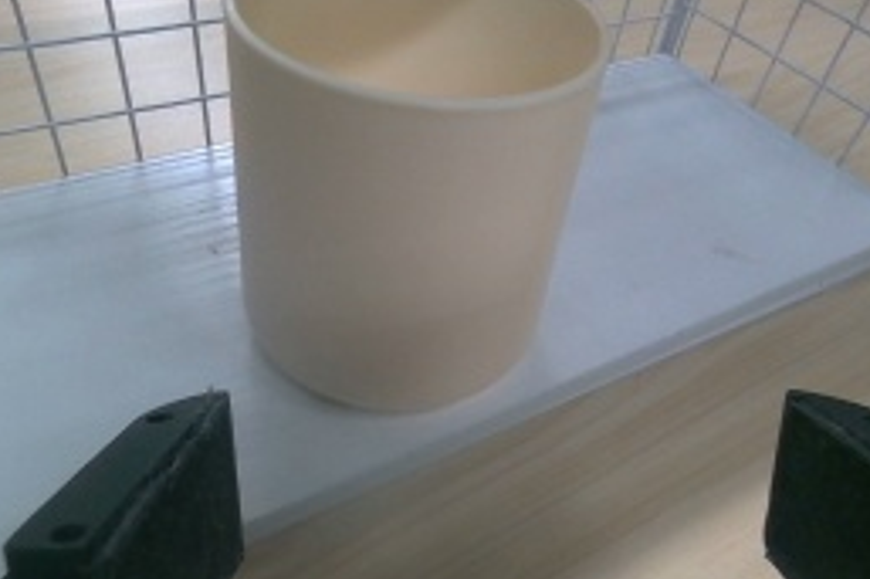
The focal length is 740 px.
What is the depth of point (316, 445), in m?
0.191
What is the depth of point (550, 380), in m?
0.215
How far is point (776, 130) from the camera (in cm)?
33.3
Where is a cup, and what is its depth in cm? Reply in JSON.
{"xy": [458, 72], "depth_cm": 19.9}
